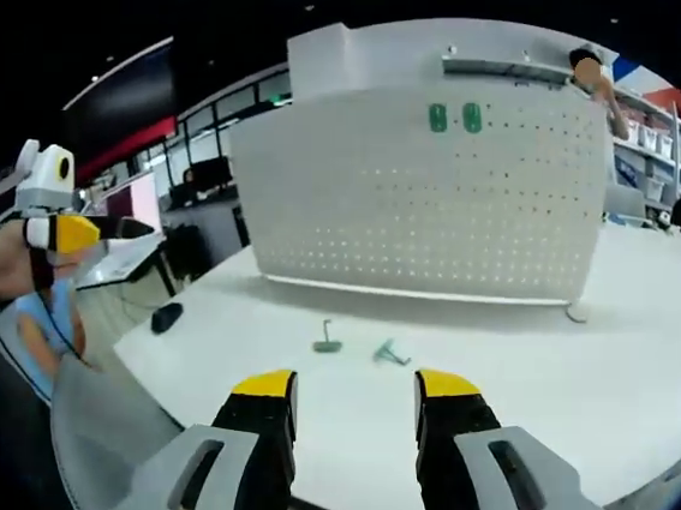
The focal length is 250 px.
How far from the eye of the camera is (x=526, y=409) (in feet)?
0.65

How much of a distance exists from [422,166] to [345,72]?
262.2 centimetres

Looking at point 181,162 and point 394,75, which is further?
point 181,162

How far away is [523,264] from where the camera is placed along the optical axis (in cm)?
34.9

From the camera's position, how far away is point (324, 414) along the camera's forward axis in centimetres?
26.3

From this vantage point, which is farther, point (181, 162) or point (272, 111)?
point (181, 162)

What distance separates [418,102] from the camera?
31.5 cm

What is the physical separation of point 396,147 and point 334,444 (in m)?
0.41

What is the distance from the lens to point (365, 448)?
0.701ft

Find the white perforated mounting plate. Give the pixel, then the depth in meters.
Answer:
(429,203), 0.378 meters

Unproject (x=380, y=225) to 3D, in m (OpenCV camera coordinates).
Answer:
(0.067, -0.051, 0.429)

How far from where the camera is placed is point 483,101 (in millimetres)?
274

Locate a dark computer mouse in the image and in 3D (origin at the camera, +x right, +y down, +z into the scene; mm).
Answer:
(166, 317), at (-386, 137, 455)

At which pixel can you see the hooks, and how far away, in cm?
(328, 341), 38.3 cm

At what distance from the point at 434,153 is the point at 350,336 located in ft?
1.02

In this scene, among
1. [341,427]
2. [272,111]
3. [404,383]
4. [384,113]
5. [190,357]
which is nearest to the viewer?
[341,427]

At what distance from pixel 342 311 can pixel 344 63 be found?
2.78 meters

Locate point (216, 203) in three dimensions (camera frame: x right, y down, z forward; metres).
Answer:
(-1.230, -0.506, 2.278)

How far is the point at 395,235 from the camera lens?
0.43 meters

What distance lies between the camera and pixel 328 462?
0.663ft
